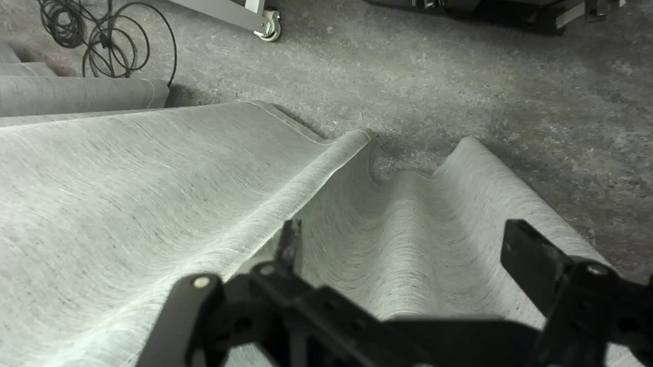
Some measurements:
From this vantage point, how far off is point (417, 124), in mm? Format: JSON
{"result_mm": 1424}

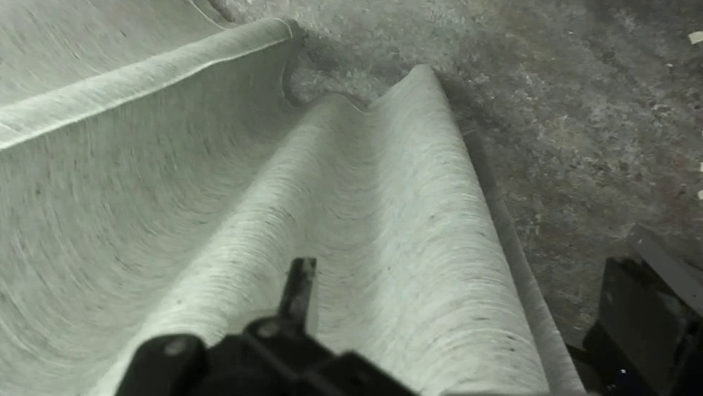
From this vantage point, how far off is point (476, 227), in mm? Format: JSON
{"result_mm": 441}

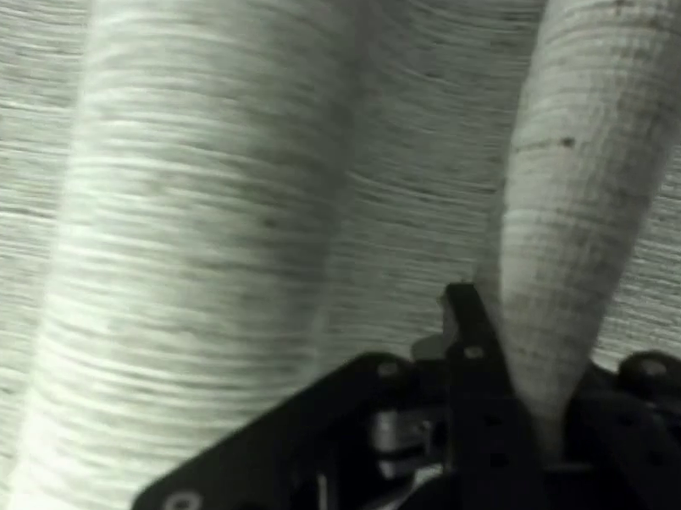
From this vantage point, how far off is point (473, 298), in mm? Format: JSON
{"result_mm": 154}

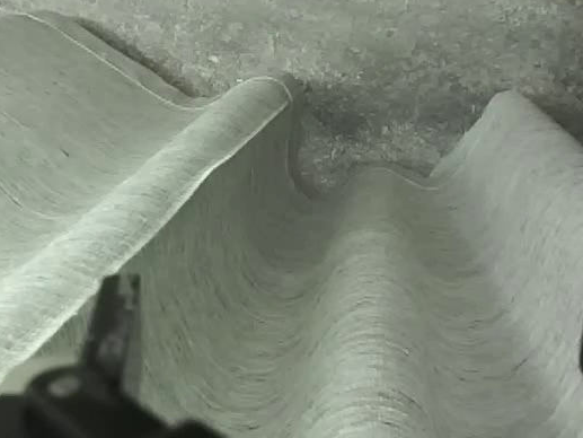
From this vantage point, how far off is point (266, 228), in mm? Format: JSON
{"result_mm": 998}

